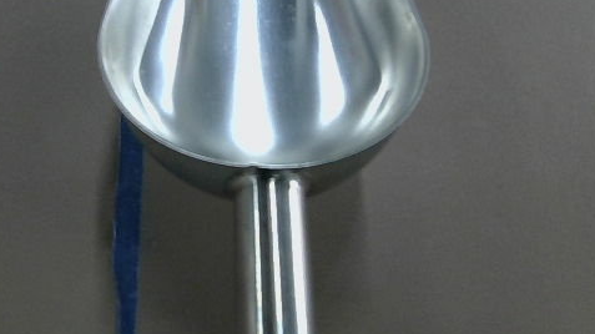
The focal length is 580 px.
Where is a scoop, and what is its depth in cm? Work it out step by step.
Position in the image: (295, 33)
Endpoints: (164, 164), (426, 45)
Apparent span = sqrt((426 - 164)**2 + (164 - 45)**2) = 288 px
Physical span ~ 8.5 cm
Distance = focal length * physical span / apparent span = 580 * 8.5 / 288 = 17.1 cm
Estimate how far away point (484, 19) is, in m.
0.24
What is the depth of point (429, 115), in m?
0.23
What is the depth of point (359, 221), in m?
0.22
